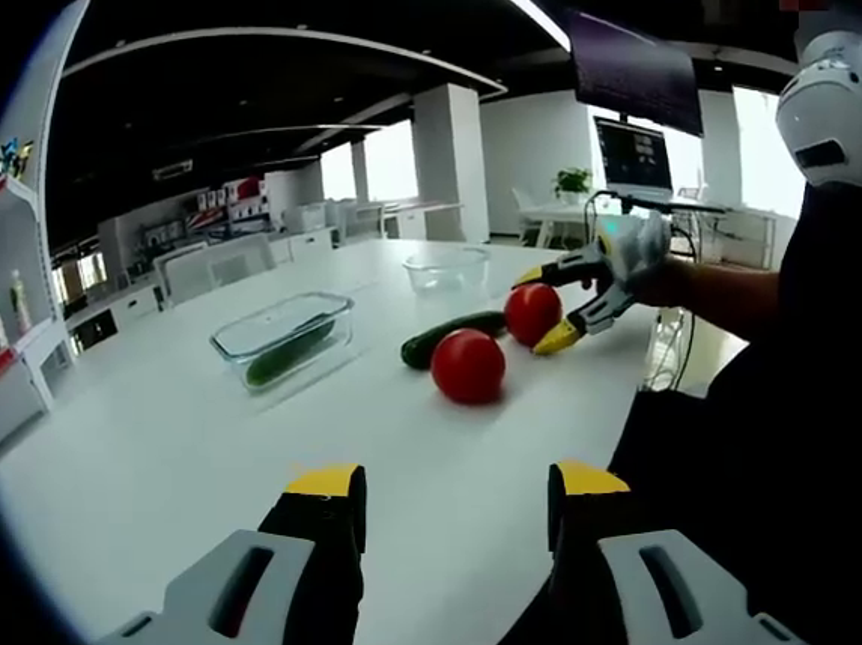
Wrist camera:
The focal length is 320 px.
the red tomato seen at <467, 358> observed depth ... 28.3 centimeters
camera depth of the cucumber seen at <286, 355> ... 33.1 centimeters
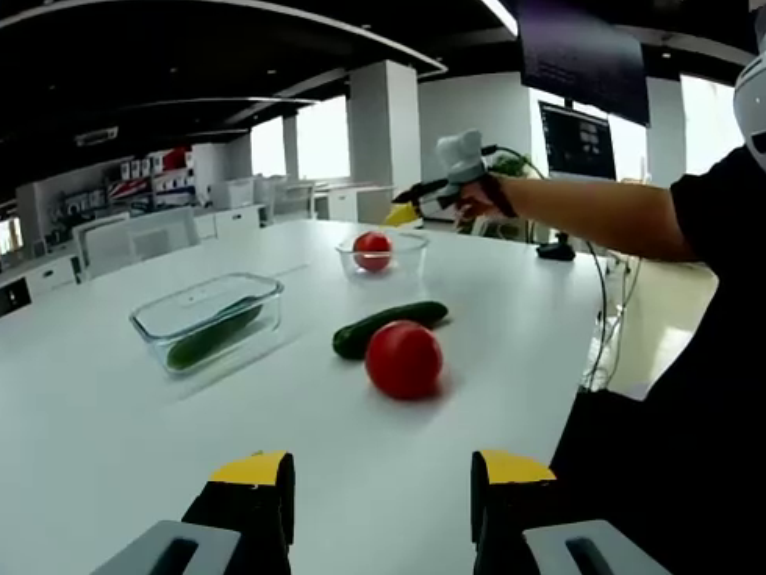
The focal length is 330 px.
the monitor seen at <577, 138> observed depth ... 81.7 centimeters
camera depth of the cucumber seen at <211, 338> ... 32.9 centimeters
